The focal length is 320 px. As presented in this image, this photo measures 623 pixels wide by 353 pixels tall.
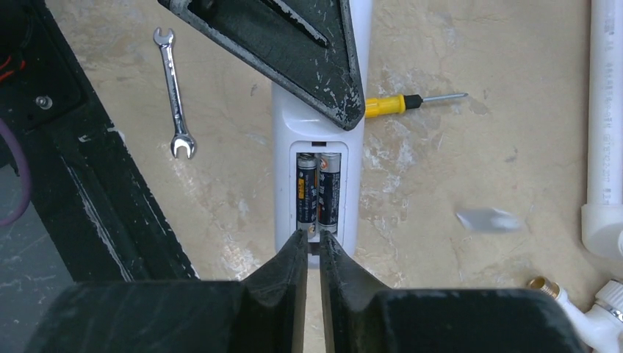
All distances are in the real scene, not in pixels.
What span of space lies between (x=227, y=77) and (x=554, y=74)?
1.103 feet

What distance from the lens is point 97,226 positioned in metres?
0.32

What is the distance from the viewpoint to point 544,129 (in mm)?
323

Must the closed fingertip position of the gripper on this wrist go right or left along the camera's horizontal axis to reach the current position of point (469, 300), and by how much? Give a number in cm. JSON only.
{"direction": "right", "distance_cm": 1.7}

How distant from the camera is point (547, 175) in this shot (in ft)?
1.05

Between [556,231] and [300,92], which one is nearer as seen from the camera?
[300,92]

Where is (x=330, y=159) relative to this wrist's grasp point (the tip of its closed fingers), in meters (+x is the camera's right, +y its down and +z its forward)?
(0.008, -0.036, 0.003)

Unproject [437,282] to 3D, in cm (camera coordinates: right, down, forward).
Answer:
(12.0, 10.1, 31.7)

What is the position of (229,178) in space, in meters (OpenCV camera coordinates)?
(-0.088, -0.003, 0.320)

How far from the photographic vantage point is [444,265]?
12.49 inches

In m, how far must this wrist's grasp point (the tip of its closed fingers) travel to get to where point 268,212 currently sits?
0.18

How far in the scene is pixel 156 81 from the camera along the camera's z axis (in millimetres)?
324

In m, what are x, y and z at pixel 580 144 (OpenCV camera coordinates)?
(0.269, -0.037, 0.322)

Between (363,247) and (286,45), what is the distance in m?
0.23

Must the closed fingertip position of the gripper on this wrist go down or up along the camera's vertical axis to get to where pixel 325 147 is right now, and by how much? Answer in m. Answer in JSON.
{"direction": "up", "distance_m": 0.042}

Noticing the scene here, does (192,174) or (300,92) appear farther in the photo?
(192,174)

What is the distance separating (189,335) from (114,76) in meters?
0.37

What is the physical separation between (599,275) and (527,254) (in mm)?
75

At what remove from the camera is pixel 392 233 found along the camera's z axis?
0.32 meters

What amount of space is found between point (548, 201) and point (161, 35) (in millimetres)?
429

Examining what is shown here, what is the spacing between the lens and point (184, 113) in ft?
1.06

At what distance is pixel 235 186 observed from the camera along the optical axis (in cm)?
32.0

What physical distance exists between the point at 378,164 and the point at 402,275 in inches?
4.45

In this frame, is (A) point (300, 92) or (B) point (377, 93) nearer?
(A) point (300, 92)

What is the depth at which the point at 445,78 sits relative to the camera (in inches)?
12.79
